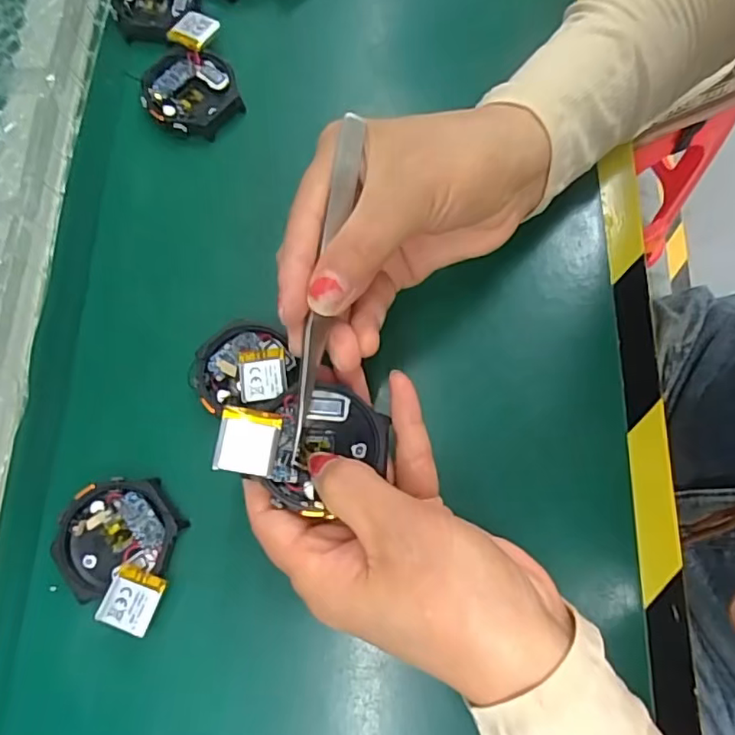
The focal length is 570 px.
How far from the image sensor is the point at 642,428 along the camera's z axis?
0.864 ft

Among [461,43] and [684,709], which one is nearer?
[684,709]

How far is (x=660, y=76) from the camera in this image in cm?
27.9

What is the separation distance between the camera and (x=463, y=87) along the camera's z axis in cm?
54.1

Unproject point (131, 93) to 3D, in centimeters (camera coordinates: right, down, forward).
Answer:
(-12.8, -14.6, 31.6)

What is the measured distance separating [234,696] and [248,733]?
0.015m

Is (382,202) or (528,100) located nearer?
(382,202)

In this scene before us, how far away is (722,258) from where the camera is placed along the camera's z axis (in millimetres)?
1250

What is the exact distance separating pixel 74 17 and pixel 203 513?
0.816 ft

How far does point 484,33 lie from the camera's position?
1.688ft

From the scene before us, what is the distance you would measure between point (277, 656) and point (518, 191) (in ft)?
0.706

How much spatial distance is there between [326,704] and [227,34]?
351mm

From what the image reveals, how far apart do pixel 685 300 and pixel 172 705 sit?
1.522ft

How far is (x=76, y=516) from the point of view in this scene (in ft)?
0.792

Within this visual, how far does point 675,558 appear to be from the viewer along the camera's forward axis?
244mm

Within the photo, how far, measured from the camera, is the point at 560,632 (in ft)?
0.570

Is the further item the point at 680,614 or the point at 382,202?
the point at 680,614

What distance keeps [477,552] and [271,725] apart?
0.123 m

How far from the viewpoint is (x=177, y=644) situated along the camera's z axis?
0.232 meters

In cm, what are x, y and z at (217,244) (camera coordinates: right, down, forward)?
(-7.7, -6.2, 29.6)

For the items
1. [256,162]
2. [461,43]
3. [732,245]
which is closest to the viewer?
[256,162]

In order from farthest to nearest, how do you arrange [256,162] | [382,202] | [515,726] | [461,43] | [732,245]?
1. [732,245]
2. [461,43]
3. [256,162]
4. [382,202]
5. [515,726]

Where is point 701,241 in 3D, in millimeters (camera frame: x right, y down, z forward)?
(691, -256, 1244)
